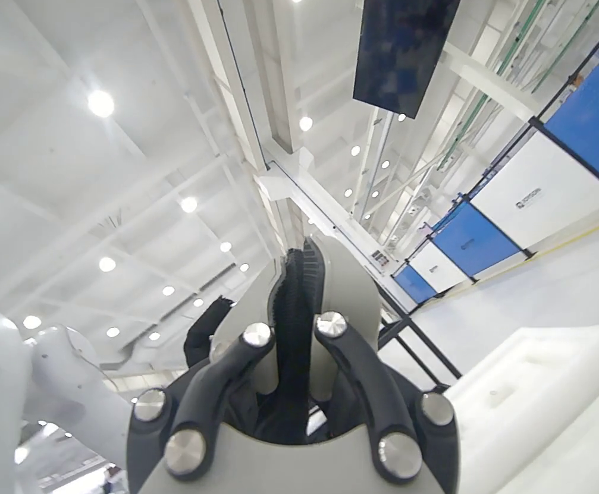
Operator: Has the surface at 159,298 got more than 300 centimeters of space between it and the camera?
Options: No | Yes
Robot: Yes
